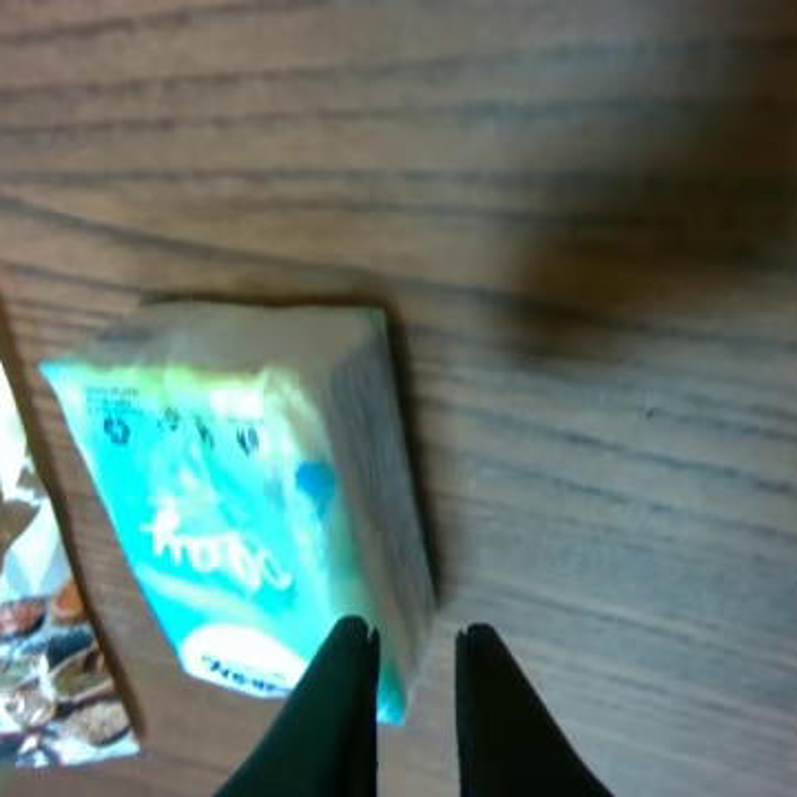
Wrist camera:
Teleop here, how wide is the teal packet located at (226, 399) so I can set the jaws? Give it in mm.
52 mm
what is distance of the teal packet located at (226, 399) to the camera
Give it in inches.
About 4.0 in from the camera.
